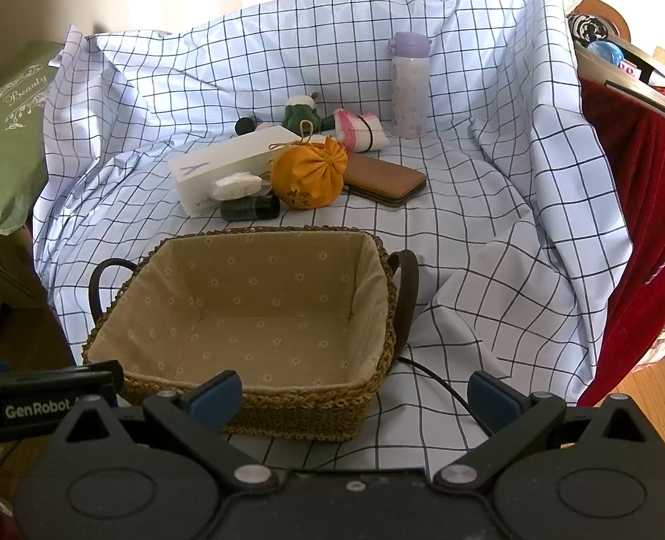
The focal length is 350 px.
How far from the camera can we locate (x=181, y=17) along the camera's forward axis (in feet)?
1.774

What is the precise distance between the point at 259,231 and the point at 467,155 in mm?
316

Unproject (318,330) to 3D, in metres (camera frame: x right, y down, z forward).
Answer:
(-0.014, 0.060, 0.345)

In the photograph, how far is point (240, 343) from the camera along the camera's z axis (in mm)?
336

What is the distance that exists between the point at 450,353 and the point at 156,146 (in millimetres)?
609

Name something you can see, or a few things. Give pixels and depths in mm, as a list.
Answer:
- tissue pack (236,185): 369 mm
- green plush toy (302,115): 563 mm
- white box (218,166): 408 mm
- rolled pink cloth (361,129): 489 mm
- lined basket (302,406): 193 mm
- checked cloth (491,204): 386 mm

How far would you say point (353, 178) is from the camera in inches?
16.55

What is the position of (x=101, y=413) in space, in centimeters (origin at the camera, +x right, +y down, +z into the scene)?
(-5.6, 3.3, 6.6)

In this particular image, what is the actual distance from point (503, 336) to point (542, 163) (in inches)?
7.62

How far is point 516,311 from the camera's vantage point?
1.078 ft

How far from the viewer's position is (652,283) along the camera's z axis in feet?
0.952

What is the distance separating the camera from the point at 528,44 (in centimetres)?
39.4

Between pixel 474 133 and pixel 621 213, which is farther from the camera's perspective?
pixel 474 133

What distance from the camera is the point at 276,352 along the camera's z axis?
326mm

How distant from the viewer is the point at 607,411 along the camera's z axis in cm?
6.1

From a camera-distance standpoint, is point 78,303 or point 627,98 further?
point 78,303

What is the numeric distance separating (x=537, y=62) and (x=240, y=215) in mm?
421
